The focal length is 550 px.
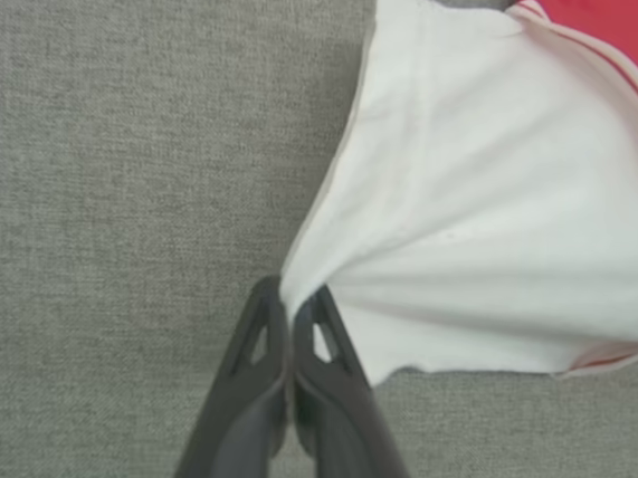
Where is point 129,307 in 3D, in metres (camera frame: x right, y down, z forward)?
(-0.051, 0.018, 0.142)

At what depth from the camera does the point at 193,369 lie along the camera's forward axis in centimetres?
14.7

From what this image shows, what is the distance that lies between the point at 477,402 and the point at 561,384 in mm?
33

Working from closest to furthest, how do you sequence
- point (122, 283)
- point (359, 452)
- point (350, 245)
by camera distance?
point (359, 452) → point (350, 245) → point (122, 283)

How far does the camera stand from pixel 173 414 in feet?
0.472

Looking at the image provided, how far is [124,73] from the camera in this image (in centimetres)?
15.1

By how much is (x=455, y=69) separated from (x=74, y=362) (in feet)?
0.424

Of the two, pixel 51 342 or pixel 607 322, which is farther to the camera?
pixel 607 322

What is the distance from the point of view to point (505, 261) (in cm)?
14.1

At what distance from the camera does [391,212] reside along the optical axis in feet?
0.428

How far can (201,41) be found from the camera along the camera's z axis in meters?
0.160

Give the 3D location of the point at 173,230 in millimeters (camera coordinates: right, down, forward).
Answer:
(-40, -2, 149)

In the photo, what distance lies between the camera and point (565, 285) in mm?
148

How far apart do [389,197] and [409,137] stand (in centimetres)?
1.9

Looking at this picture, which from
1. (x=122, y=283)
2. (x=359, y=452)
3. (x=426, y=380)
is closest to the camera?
(x=359, y=452)

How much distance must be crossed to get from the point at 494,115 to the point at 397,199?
42 mm

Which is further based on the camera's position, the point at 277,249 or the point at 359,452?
the point at 277,249

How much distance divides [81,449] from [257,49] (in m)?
0.124

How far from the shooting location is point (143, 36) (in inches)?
6.08

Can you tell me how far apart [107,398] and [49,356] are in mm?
18

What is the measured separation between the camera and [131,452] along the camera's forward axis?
0.139 meters

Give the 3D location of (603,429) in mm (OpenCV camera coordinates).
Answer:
(97, 65, 192)
